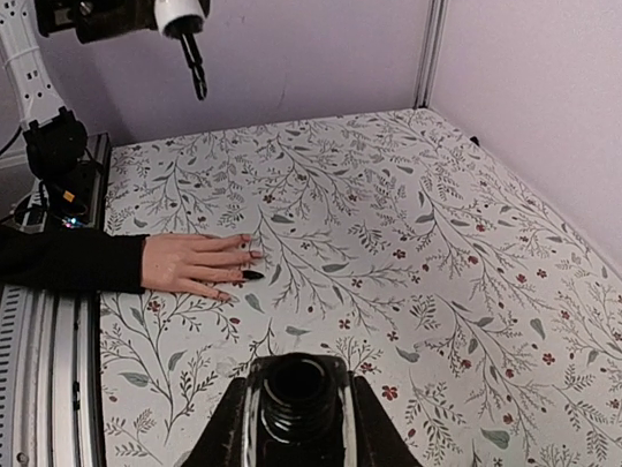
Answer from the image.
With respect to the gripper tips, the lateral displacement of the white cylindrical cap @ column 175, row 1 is 4 cm left.
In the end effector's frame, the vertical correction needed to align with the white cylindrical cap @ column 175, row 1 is 9 cm up.
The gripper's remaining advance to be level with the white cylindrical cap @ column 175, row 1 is 7 cm.
